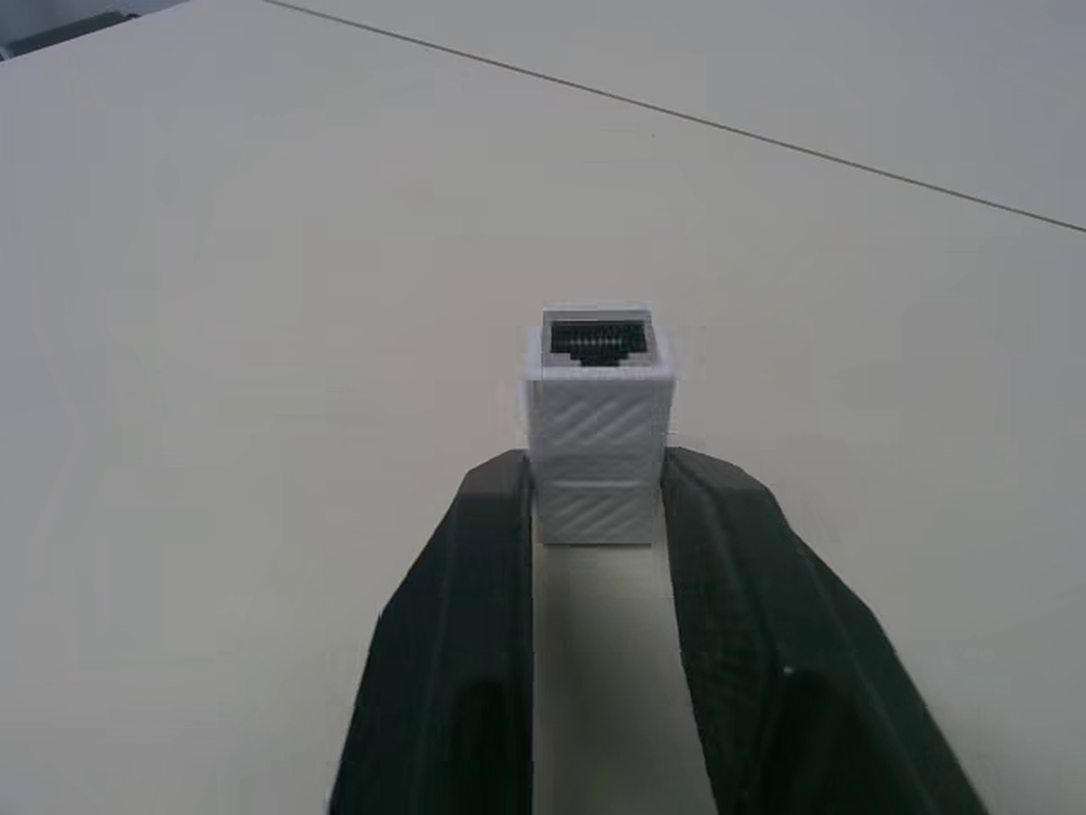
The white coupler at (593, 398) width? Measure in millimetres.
The white coupler at (593, 398) has a width of 19 mm.
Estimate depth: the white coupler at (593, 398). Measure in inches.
Along the camera's viewing axis, the white coupler at (593, 398) is 3.5 in out.
